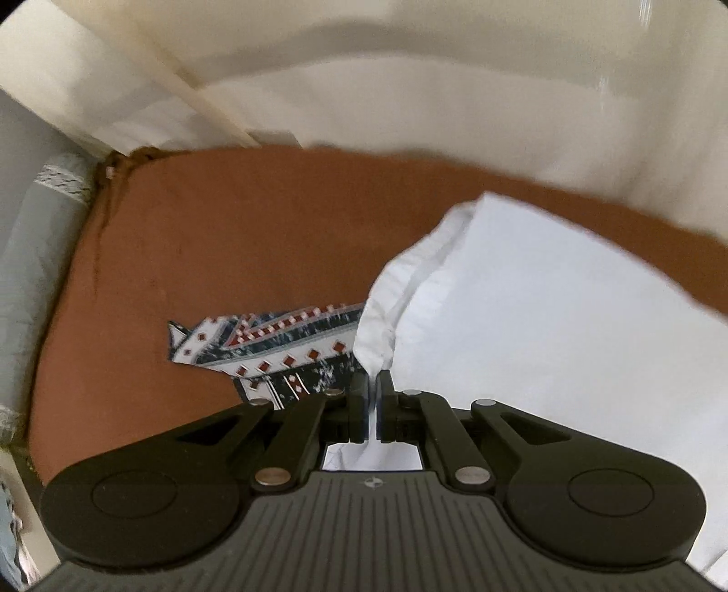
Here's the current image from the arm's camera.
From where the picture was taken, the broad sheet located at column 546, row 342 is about 200 millimeters away.
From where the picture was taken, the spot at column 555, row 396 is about 187 millimeters away.
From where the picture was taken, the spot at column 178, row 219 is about 391 millimeters away.
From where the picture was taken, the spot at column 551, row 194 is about 273 millimeters away.
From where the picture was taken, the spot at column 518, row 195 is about 280 millimeters away.
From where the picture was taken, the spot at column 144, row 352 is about 328 millimeters away.
